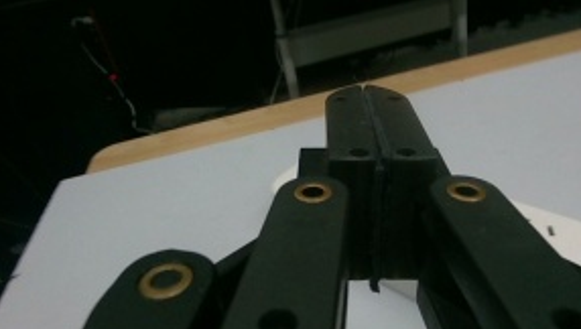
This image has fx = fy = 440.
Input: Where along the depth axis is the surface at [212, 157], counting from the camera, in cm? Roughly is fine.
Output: 41
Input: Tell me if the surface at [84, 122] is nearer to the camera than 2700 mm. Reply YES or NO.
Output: YES
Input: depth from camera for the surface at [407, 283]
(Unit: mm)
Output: 229
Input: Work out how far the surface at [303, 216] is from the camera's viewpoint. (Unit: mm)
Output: 70
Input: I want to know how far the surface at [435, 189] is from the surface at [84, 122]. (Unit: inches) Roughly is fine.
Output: 59
